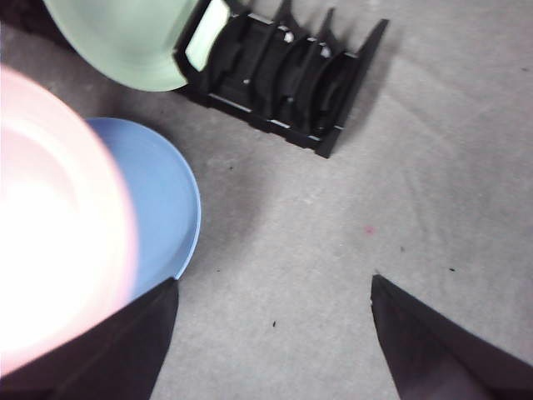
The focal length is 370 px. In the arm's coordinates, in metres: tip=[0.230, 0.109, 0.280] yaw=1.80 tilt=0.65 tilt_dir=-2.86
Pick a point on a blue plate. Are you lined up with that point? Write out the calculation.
Blue plate: pixel (160, 179)
Where the gripper would land if lowered vertically: (281, 301)
Offset right in the picture ≈ -0.124 m
Offset up in the picture ≈ 0.118 m
Picture right, in the arm's axes = (cos(yaw), sin(yaw)) = (cos(1.80), sin(1.80)) = (-0.227, 0.974)
Picture up, in the arm's axes = (-sin(yaw), cos(yaw)) = (-0.974, -0.227)
Move = offset right × picture right + offset up × picture up = -0.124 × (-0.227, 0.974) + 0.118 × (-0.974, -0.227) = (-0.087, -0.148) m
Goal = tip + move = (0.230, 0.109) + (-0.087, -0.148) = (0.143, -0.039) m
Length of the move = √((-0.087)² + (-0.148)²) = 0.172 m
Lined up (within 0.02 m)? 0.172 ≥ 0.02, so no
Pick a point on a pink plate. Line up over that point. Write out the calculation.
Pink plate: pixel (69, 235)
Where the gripper would land if lowered vertically: (281, 301)
Offset right in the picture ≈ -0.135 m
Offset up in the picture ≈ 0.037 m
Picture right, in the arm's axes = (cos(yaw), sin(yaw)) = (cos(1.80), sin(1.80)) = (-0.227, 0.974)
Picture up, in the arm's axes = (-sin(yaw), cos(yaw)) = (-0.974, -0.227)
Move = offset right × picture right + offset up × picture up = -0.135 × (-0.227, 0.974) + 0.037 × (-0.974, -0.227) = (-0.005, -0.140) m
Goal = tip + move = (0.230, 0.109) + (-0.005, -0.140) = (0.225, -0.031) m
Length of the move = √((-0.005)² + (-0.140)²) = 0.140 m
Lined up before the move (within 0.02 m)? 0.140 ≥ 0.02, so no
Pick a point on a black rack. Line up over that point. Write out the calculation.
Black rack: pixel (287, 81)
Where the gripper would land if lowered vertically: (281, 301)
Offset right in the picture ≈ 0.005 m
Offset up in the picture ≈ 0.225 m
Picture right, in the arm's axes = (cos(yaw), sin(yaw)) = (cos(1.80), sin(1.80)) = (-0.227, 0.974)
Picture up, in the arm's axes = (-sin(yaw), cos(yaw)) = (-0.974, -0.227)
Move = offset right × picture right + offset up × picture up = 0.005 × (-0.227, 0.974) + 0.225 × (-0.974, -0.227) = (-0.220, -0.046) m
Goal = tip + move = (0.230, 0.109) + (-0.220, -0.046) = (0.010, 0.063) m
Length of the move = √((-0.220)² + (-0.046)²) = 0.225 m
Lined up before the move (within 0.02 m)? 0.225 ≥ 0.02, so no
